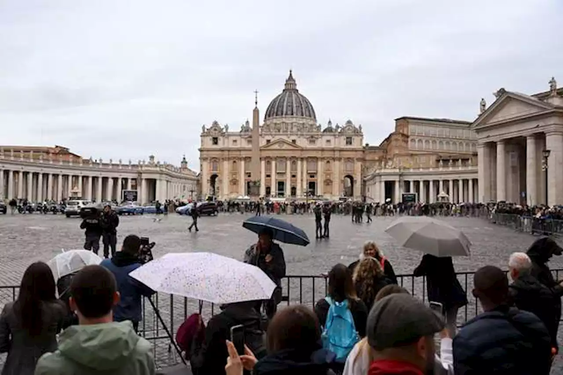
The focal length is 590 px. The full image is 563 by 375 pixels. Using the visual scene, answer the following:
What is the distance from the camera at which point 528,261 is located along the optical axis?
5254mm

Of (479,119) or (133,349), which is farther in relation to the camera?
(479,119)

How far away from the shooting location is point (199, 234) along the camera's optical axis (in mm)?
26891

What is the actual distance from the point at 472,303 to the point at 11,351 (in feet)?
26.3

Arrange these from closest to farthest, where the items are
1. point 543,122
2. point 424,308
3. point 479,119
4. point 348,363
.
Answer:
point 424,308, point 348,363, point 543,122, point 479,119

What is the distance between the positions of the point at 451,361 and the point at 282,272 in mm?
3689

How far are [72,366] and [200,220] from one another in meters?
42.0

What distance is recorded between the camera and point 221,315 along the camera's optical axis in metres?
4.09

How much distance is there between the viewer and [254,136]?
65.0 meters

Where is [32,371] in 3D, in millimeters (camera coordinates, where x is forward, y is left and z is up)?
(4020, 1701, -1258)

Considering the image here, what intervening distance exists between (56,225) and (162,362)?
28.9 meters

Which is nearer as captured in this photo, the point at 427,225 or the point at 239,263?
the point at 239,263

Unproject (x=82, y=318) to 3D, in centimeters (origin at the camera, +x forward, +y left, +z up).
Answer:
(296, 100, -66)

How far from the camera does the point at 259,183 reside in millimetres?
73125

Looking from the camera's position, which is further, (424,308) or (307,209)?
(307,209)

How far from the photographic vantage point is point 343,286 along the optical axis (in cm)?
468

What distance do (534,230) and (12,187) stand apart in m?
67.4

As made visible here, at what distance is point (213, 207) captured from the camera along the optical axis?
5466cm

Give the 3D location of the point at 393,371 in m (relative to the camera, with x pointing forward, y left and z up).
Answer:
(2.49, -0.47, -0.78)

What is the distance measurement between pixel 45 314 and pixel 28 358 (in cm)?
32

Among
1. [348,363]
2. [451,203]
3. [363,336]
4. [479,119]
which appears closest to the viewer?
[348,363]

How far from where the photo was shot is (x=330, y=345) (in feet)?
15.0

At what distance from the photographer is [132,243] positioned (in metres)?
6.09
